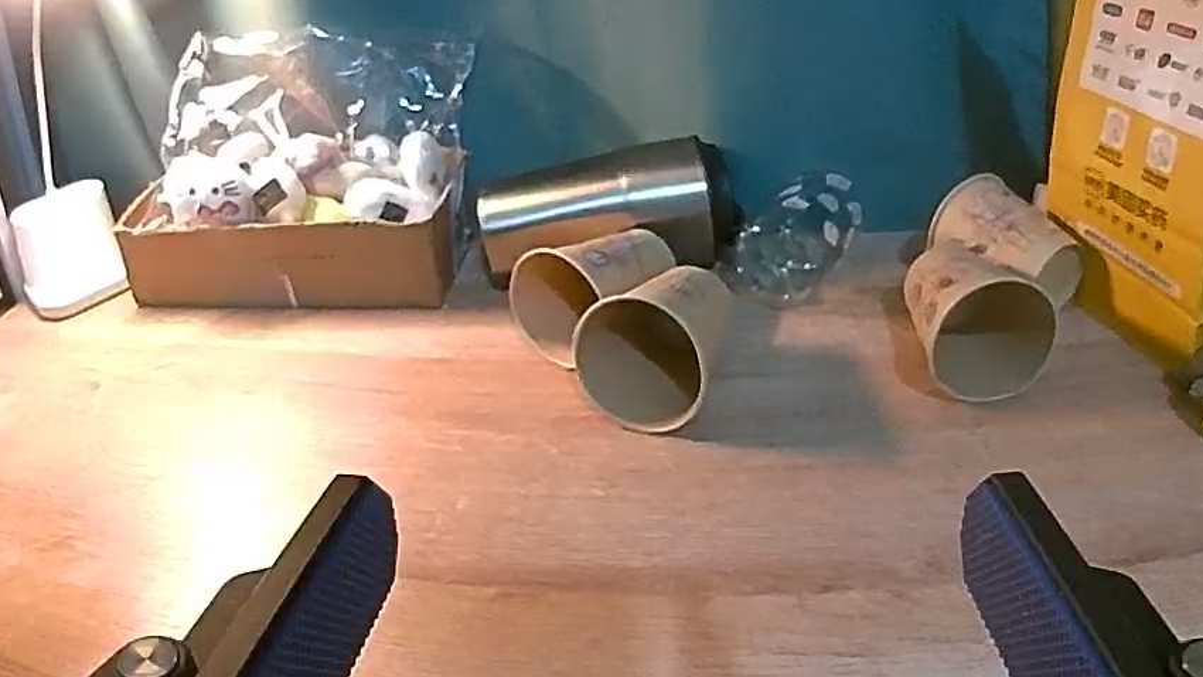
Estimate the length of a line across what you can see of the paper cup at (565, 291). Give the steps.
Real size ~ 8.9 cm
Opposite edges: (522, 334), (629, 229)
Size in the image = sqrt((629 - 522)**2 + (334 - 229)**2) = 150 px
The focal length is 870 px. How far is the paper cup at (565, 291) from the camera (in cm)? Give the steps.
Distance = focal length * real size / size in the image = 870 * 8.9 / 150 = 51.6 cm
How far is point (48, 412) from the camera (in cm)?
44.3
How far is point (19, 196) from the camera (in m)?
0.583
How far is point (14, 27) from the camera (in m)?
0.541
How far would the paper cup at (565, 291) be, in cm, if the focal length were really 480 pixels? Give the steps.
Distance = focal length * real size / size in the image = 480 * 8.9 / 150 = 28.5 cm
